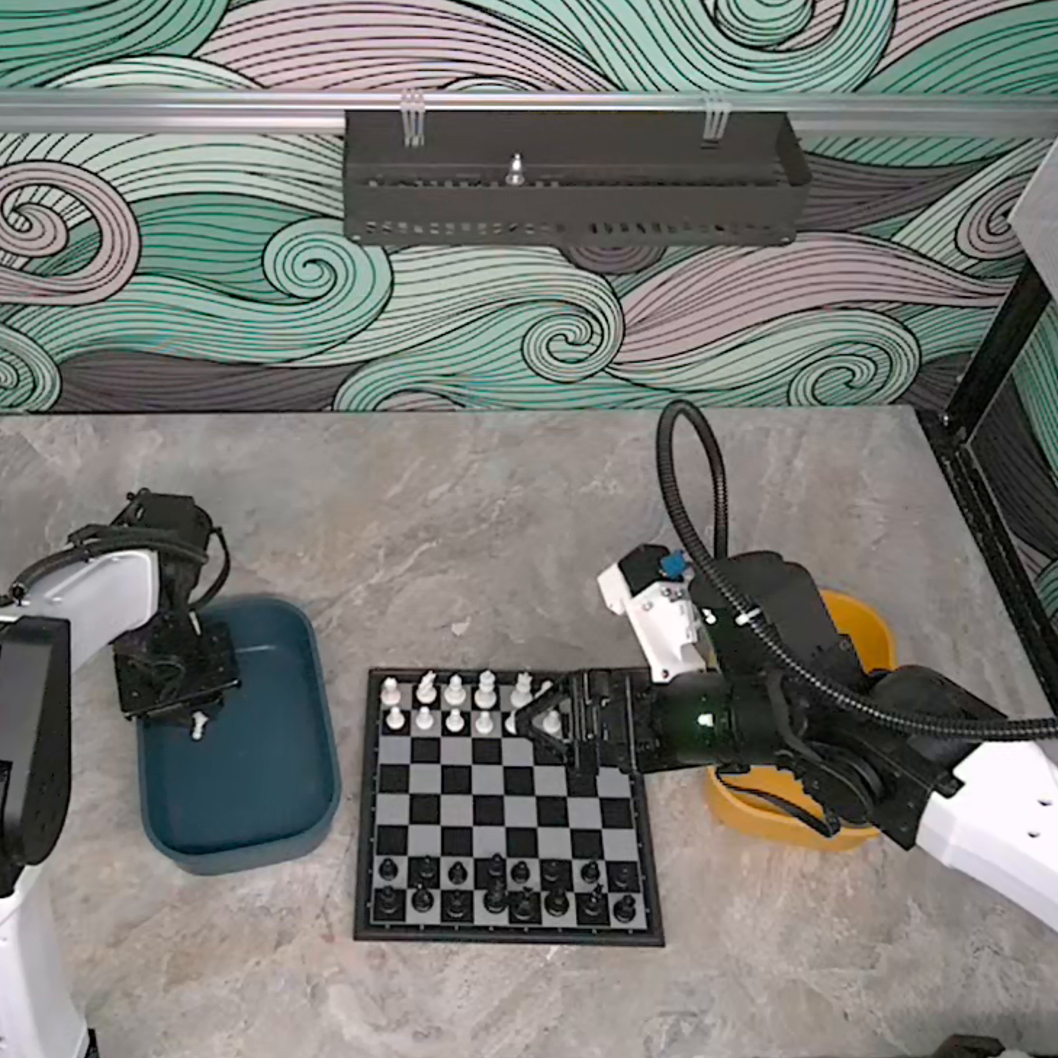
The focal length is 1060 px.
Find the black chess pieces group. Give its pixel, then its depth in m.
(511, 888), 0.861 m
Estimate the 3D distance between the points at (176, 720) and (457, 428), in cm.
51.0
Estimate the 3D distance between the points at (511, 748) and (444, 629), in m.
0.158
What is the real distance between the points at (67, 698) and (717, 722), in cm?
37.7
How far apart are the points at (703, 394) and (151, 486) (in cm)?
65.6
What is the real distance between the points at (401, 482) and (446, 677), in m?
0.296
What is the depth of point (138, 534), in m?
0.758
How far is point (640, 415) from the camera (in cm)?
126.2
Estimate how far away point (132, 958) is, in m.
0.849
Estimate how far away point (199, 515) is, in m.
0.886
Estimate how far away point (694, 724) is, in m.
0.649
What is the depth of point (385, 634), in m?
1.054
